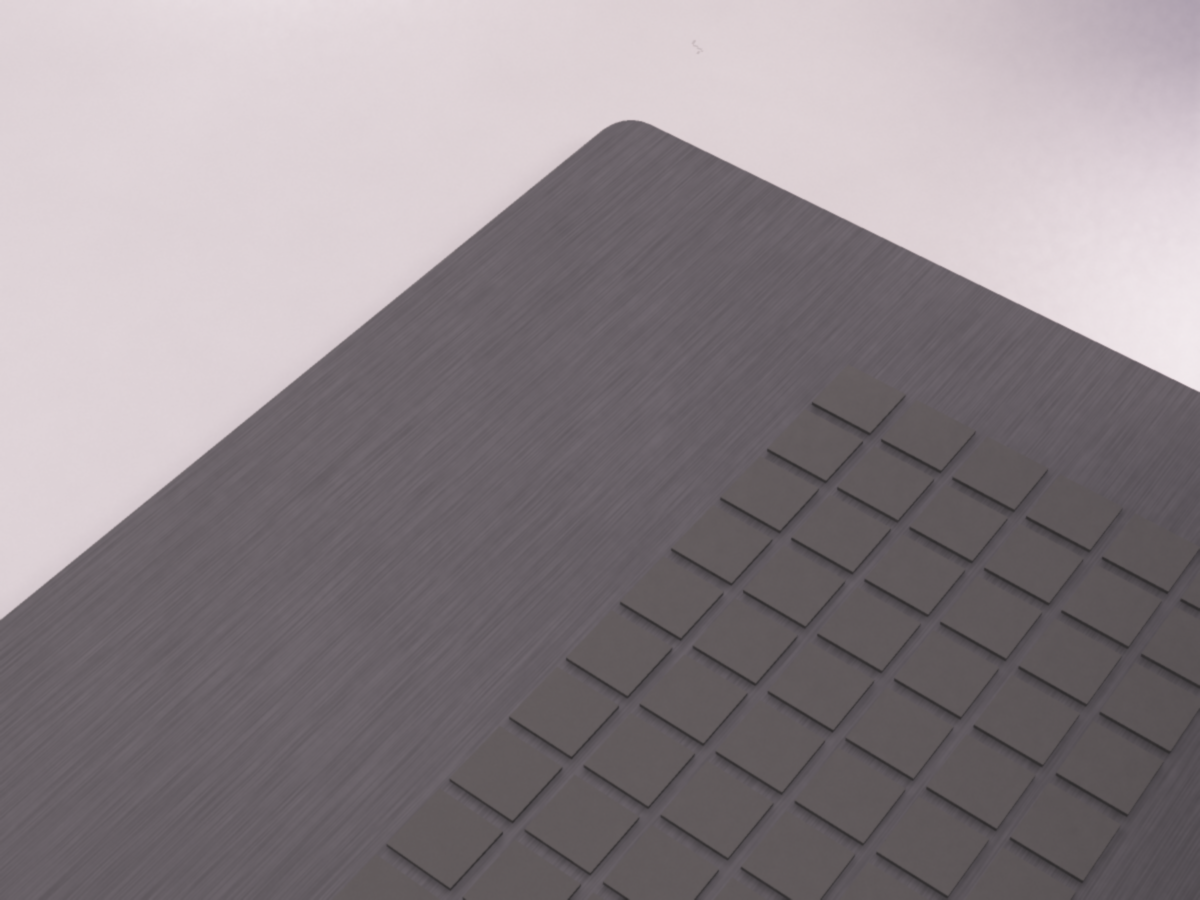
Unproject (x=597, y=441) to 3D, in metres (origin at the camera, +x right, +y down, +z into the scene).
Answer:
(-0.001, -0.002, 0.470)

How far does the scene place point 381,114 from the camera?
0.569 metres

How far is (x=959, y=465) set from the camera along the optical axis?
46.9 centimetres

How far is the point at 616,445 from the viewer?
0.470 metres

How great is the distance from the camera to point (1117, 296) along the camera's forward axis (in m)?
0.527

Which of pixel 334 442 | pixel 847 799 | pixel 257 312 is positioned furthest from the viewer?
pixel 257 312

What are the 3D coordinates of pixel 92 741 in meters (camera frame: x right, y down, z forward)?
(-0.102, 0.058, 0.410)

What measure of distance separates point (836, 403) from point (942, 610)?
6.3cm

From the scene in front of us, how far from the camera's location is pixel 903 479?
0.464 m

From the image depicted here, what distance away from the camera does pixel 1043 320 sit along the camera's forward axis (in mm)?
503

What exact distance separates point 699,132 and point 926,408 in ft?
0.419

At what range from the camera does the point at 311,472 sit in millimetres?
461

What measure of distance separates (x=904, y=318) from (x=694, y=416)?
0.063 meters

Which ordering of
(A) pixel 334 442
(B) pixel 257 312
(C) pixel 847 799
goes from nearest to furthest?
1. (C) pixel 847 799
2. (A) pixel 334 442
3. (B) pixel 257 312

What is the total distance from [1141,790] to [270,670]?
178mm

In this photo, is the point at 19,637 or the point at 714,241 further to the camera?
the point at 714,241

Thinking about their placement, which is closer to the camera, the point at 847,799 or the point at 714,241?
the point at 847,799

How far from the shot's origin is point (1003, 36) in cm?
60.3

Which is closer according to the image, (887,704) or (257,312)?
(887,704)

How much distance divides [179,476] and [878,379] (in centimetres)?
16.5

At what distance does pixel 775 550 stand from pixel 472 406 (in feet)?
0.263

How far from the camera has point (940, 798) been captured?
407 millimetres

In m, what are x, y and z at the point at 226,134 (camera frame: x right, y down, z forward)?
(-0.102, -0.086, 0.561)
